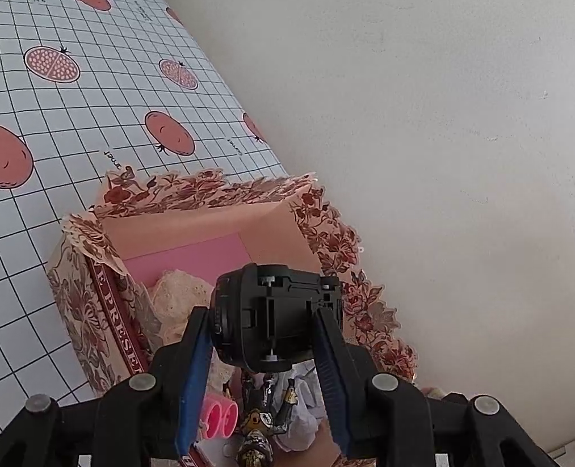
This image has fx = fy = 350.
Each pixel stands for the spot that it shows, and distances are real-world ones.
Straight-line distance, the spot at pixel 534,56 to the spot at pixel 549,249: 32.3 centimeters.
In the depth comparison of the spot at pixel 229,78 and the spot at pixel 108,245, the closer one is the spot at pixel 108,245.
Looking at the spot at pixel 465,26 and the spot at pixel 39,131, the one further back is the spot at pixel 465,26.
For the spot at pixel 250,21 versus the spot at pixel 534,56, closer to the camera is the spot at pixel 534,56.
Relative to the camera, the spot at pixel 549,249 sits at a depth of 47.7 centimeters.
